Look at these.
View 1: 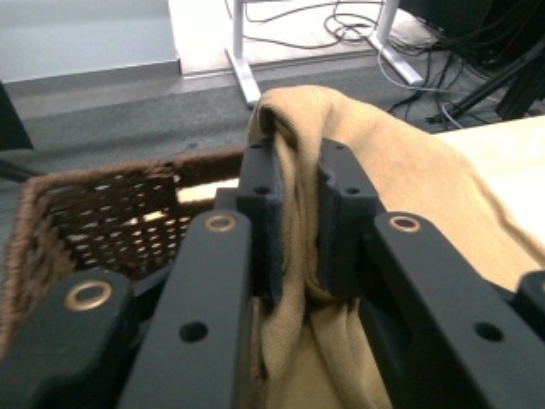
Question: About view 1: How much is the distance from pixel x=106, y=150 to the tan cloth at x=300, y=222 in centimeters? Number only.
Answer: 136.0

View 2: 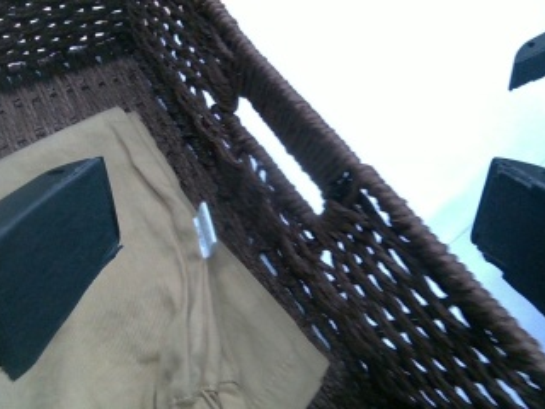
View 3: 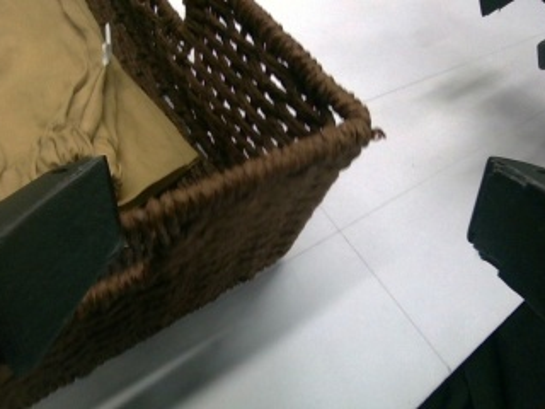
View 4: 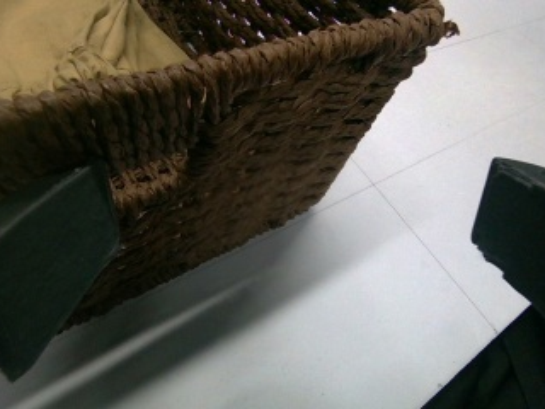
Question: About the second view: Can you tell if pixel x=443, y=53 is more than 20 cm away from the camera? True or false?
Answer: true

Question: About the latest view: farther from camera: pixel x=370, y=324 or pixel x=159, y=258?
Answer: pixel x=370, y=324

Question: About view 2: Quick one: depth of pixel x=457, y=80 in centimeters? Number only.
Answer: 37.8

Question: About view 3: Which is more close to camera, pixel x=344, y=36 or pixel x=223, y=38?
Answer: pixel x=223, y=38

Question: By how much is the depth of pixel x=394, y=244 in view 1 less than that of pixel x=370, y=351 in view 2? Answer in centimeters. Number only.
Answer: 11.1

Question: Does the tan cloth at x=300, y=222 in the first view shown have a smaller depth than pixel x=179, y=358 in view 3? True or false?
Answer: true

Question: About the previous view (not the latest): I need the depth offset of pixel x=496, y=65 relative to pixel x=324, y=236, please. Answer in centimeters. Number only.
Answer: 17.6

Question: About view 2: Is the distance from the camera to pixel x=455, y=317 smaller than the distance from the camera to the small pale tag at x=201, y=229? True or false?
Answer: true

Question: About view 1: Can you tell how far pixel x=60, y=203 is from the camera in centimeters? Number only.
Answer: 22.9

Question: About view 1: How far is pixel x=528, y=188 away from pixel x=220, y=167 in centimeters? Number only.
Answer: 36.8

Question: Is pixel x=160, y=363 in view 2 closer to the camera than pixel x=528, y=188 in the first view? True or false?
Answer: true

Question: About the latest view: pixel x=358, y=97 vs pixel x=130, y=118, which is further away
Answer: pixel x=358, y=97

